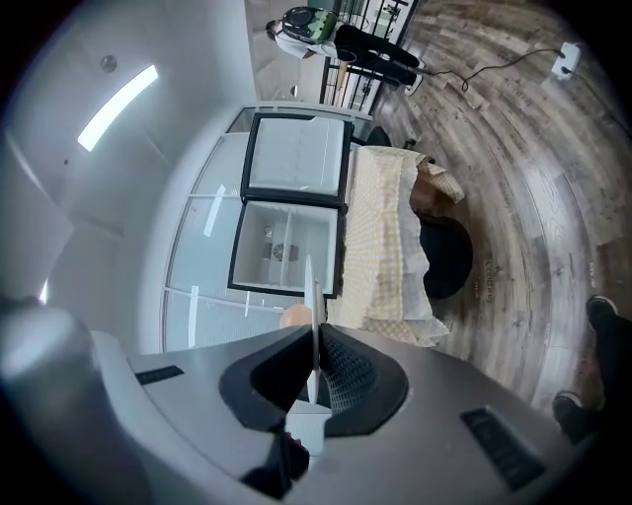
Prompt: Can you tell how far the spot at pixel <355, 352> is from the camera?
Response: 0.067 metres

Prompt: distance from camera to the spot at pixel <232, 164>?
Response: 1.584 metres

Prompt: For my depth test, please say which of the spot at pixel <184, 290> and the spot at pixel <388, 228> is the farther object.
Response: The spot at pixel <184, 290>

Prompt: What is the depth value of the spot at pixel <219, 195>?
Response: 1.471 metres

Prompt: Find the distance between the spot at pixel <291, 237> and the camera.
Response: 0.837 metres

Prompt: The spot at pixel <327, 126> and the spot at pixel <355, 352>: distance?
Response: 0.745 metres

Prompt: Estimate the real-world distance between the spot at pixel <291, 237> and the spot at pixel <184, 290>.
Response: 1.352 metres

Prompt: Give me the range from the camera to the spot at pixel <327, 126>.
Response: 0.525 metres

